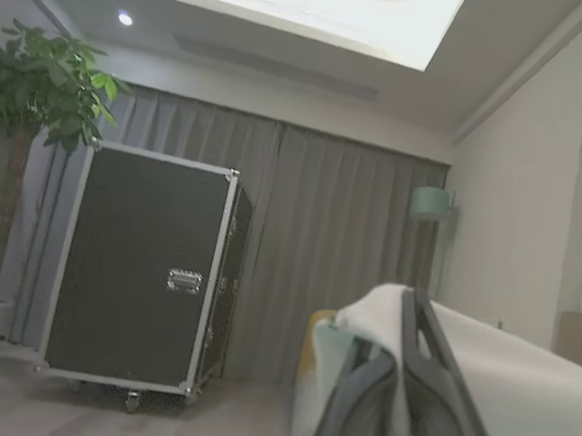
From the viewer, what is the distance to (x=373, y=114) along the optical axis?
3.549 m

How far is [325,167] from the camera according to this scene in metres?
3.575

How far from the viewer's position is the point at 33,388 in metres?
2.419

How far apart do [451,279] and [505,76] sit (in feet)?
4.502

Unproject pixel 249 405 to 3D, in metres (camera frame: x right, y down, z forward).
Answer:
(-0.248, 1.110, 2.619)

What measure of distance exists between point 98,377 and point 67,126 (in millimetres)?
1389

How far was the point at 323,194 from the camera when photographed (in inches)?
139.35

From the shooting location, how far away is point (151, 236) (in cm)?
238.3

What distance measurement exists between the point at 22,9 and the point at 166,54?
88.0 centimetres

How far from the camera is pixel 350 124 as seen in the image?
3536mm

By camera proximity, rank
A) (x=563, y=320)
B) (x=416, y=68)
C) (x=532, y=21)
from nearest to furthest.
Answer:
1. (x=563, y=320)
2. (x=532, y=21)
3. (x=416, y=68)

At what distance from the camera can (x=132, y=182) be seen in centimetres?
242.5

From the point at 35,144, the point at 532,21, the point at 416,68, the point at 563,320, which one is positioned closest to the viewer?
the point at 563,320

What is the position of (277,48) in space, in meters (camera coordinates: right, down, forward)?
(-0.070, -1.118, 3.148)

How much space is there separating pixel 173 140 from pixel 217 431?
86.79 inches

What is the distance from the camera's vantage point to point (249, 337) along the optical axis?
10.991ft

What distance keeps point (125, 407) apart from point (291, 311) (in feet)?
4.548

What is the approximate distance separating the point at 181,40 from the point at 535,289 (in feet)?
9.363

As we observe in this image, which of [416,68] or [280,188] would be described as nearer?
[416,68]

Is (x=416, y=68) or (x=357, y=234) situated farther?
(x=357, y=234)

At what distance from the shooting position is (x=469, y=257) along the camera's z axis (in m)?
2.663

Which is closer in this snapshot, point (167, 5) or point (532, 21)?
point (532, 21)

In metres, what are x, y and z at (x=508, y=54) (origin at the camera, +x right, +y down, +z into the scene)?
(1.242, -0.962, 2.449)
